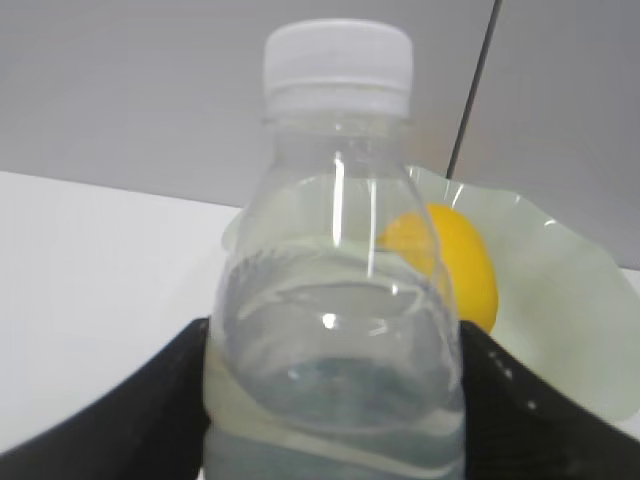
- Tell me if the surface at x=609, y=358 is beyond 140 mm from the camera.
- yep
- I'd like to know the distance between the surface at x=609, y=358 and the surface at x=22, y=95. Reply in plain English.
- Around 394 mm.
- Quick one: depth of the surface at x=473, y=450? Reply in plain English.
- 99 mm.
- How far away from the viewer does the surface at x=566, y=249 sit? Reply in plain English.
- Maybe 298 mm.
